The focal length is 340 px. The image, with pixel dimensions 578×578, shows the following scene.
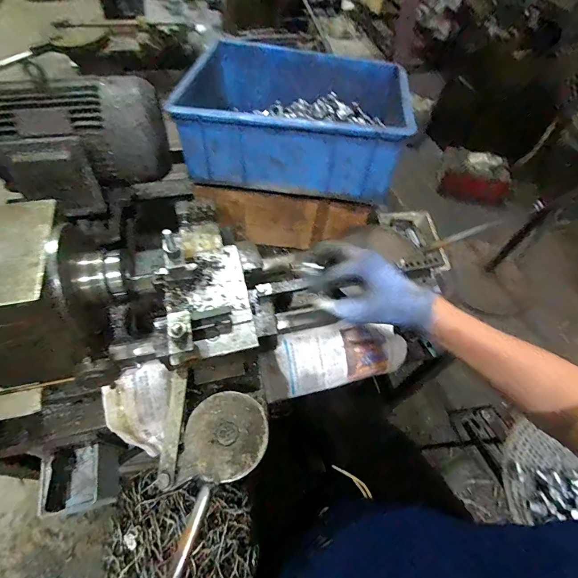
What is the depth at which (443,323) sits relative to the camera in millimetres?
353

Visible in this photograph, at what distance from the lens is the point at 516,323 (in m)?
1.551

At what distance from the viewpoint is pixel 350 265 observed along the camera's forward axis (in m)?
0.360

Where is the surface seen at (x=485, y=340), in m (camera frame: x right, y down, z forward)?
(0.205, 0.054, 0.349)

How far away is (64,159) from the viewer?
21.31 inches

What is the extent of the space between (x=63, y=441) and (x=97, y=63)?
1.153m

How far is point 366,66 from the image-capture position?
2.299 feet

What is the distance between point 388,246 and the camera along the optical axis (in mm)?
635

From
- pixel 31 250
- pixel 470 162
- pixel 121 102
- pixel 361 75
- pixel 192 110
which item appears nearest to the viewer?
pixel 31 250

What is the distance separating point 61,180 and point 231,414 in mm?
478

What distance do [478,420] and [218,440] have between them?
552 mm

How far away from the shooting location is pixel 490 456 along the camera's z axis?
2.160 ft

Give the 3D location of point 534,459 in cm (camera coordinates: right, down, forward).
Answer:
(46.0, 31.9, 62.7)

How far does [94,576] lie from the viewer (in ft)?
3.244

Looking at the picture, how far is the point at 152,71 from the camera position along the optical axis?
1.097m

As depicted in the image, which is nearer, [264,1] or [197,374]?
[197,374]

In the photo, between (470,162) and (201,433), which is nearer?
(201,433)

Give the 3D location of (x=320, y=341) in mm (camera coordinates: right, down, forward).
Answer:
(58, 96, 615)

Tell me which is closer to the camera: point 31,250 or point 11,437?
point 31,250

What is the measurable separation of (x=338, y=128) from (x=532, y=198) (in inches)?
81.37

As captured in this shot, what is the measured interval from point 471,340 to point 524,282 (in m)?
1.682

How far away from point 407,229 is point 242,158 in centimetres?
44.5

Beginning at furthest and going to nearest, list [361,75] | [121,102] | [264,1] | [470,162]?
[470,162] → [264,1] → [361,75] → [121,102]
